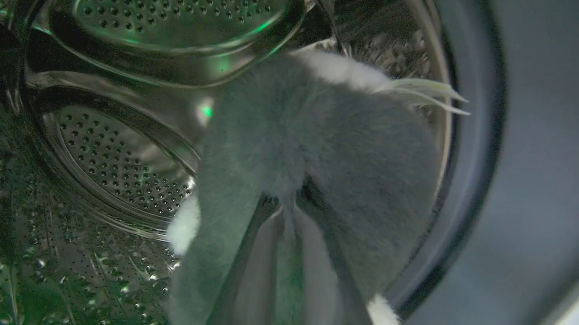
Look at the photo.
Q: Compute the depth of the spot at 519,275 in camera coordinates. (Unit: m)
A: 0.108 m.
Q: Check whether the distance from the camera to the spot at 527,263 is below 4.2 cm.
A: No.
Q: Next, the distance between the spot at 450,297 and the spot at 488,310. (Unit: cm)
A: 2.3 cm.
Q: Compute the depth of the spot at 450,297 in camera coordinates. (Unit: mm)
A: 142 mm.
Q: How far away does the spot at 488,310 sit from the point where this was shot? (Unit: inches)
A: 4.8 in.
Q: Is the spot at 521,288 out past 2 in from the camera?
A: Yes.
